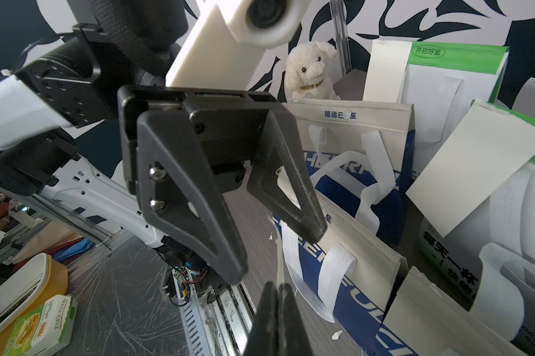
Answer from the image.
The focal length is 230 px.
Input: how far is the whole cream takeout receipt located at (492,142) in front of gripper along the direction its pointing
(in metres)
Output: Looks like 0.156 metres.
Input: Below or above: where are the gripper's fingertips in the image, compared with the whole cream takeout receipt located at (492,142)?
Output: In the image, the gripper's fingertips are below the whole cream takeout receipt located at (492,142).
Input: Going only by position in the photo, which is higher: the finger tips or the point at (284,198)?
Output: In the photo, the point at (284,198) appears higher than the finger tips.
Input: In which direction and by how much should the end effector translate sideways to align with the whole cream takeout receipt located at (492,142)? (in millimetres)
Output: 209 millimetres right.
